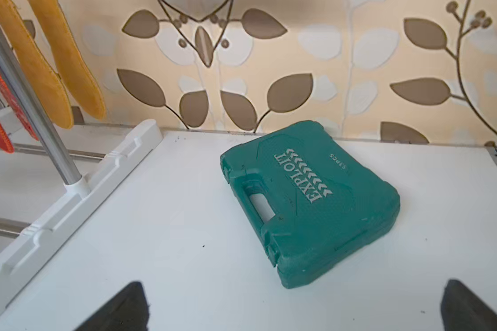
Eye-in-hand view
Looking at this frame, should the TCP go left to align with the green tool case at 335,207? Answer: no
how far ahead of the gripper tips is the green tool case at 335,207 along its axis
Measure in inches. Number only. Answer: 10.0
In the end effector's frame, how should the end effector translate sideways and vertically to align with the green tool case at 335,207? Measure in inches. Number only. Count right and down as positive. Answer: (2.3, 7.0)
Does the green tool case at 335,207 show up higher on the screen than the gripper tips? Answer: yes
